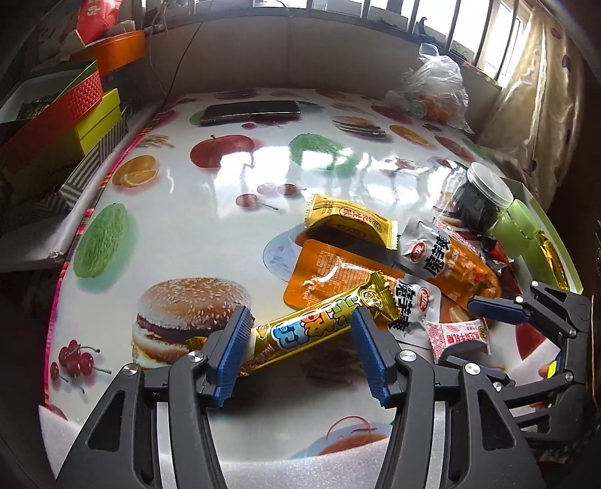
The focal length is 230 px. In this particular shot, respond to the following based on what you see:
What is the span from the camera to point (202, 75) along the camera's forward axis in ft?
1.268

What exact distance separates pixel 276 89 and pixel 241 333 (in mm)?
523

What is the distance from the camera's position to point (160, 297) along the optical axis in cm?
14.7

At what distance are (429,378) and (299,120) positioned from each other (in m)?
0.367

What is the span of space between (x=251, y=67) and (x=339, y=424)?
633 millimetres

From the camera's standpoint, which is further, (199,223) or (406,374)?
(199,223)

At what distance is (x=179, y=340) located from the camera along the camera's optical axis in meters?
0.132

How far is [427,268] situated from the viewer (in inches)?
6.85

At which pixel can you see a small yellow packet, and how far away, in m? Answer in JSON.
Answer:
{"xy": [349, 220], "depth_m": 0.181}

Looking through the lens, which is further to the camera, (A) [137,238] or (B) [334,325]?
(A) [137,238]

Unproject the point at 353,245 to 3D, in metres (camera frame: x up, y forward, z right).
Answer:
(0.006, 0.190, 0.046)

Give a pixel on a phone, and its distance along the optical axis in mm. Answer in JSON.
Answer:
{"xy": [249, 112], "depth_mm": 316}

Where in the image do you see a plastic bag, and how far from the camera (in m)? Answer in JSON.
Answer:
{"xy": [435, 94], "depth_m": 0.373}

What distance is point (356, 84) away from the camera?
0.471m

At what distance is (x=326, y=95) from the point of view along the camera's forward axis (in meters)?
0.432

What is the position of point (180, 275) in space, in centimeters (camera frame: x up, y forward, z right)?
(-1.7, 15.8, -8.9)

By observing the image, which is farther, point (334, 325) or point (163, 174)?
point (163, 174)

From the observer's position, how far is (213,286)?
15.7 centimetres

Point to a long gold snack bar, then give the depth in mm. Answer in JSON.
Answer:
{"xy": [319, 329], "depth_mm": 126}

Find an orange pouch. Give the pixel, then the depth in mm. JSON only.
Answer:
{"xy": [331, 269], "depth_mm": 167}

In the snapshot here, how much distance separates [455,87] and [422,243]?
1.577ft

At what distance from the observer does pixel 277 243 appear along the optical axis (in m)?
0.184
